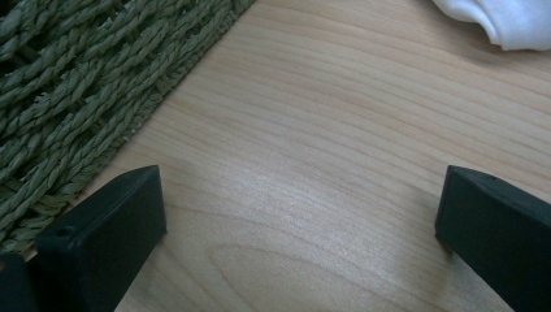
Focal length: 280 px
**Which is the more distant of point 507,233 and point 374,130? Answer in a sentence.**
Depth comparison of point 507,233 and point 374,130: the farther is point 374,130.

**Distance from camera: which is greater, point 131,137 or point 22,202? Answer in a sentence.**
Of point 131,137 and point 22,202, the more remote from the camera is point 131,137.

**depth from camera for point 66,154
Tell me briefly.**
The photo places point 66,154 at a depth of 8.7 centimetres.

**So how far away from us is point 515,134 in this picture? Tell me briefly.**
The depth of point 515,134 is 11.1 centimetres.

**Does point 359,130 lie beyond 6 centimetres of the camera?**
Yep

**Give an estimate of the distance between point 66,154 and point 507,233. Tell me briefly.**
The 3D distance between point 66,154 and point 507,233 comes to 12.0 centimetres.

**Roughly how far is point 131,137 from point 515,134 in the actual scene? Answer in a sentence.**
A string stretched from point 131,137 to point 515,134 would measure 15.2 centimetres.

